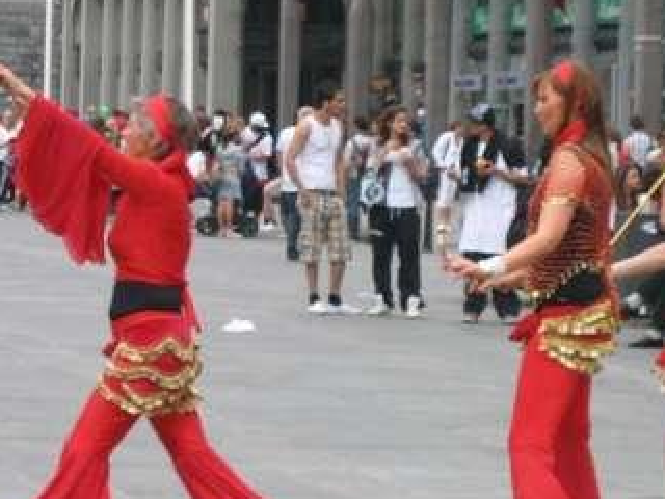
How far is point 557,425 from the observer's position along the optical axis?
11.2 meters

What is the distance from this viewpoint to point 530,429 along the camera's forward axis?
439 inches

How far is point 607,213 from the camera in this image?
1152 centimetres

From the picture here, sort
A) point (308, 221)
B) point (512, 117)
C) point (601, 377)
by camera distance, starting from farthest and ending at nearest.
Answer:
1. point (512, 117)
2. point (308, 221)
3. point (601, 377)

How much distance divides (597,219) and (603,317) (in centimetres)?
34

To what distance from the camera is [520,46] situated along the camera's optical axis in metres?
67.5

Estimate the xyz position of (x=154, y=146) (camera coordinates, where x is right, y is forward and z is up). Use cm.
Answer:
(-57, 1066, 33)

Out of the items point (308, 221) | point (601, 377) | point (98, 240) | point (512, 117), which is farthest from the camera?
point (512, 117)

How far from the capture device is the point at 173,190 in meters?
10.6

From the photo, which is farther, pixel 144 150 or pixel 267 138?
pixel 267 138

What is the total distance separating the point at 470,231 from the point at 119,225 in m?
15.5

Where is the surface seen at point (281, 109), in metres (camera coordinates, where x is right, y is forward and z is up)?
(-1.02, 66.70, 2.82)

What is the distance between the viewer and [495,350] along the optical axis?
909 inches

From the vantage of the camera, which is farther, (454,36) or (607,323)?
(454,36)

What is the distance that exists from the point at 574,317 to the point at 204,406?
6556 millimetres

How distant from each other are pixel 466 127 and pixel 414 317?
5.20ft

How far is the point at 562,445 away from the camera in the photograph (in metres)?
11.3

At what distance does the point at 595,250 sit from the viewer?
11.4 metres

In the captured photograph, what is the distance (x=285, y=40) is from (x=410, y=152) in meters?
38.1

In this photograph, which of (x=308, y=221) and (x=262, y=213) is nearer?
(x=308, y=221)

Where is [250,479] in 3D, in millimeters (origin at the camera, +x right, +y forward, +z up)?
(-352, 14227, -985)

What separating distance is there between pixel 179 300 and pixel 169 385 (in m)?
0.29

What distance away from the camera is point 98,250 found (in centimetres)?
1053
